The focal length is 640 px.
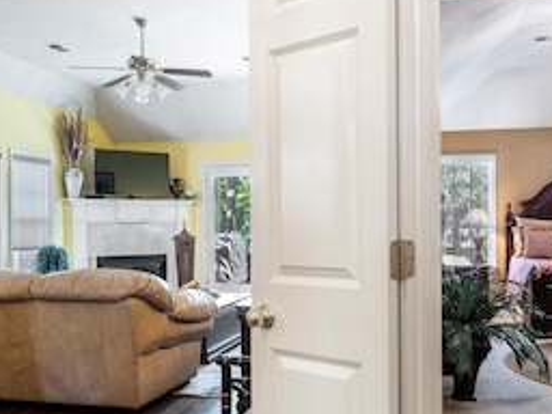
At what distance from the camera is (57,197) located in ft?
26.7

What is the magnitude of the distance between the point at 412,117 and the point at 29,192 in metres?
6.88

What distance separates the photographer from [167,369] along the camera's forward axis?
4182 mm

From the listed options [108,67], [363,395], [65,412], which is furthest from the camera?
[108,67]

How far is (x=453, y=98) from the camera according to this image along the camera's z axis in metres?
7.56

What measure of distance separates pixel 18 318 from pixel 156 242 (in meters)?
4.67

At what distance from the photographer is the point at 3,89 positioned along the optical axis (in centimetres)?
717

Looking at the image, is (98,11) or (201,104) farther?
(201,104)

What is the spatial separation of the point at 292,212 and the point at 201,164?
7442 millimetres

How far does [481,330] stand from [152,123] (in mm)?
6066

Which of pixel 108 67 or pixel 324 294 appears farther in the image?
pixel 108 67

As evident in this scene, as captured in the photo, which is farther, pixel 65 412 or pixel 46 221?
pixel 46 221

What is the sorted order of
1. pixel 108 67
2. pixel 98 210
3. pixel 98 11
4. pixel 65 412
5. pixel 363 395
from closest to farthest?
pixel 363 395 < pixel 65 412 < pixel 98 11 < pixel 108 67 < pixel 98 210

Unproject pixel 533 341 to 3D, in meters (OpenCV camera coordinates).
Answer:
(1.61, 0.84, 3.88)

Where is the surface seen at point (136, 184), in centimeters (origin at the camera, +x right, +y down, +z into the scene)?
(-185, -29, 870)

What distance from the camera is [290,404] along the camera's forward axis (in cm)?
165

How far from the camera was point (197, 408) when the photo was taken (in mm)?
4033

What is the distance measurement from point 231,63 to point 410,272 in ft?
20.1

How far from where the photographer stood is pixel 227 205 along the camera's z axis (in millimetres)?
9059

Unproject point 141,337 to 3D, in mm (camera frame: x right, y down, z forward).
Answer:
(-808, 796, 3889)

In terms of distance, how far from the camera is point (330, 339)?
154 cm

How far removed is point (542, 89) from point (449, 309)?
14.9 ft

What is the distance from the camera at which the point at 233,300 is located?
5.93 m
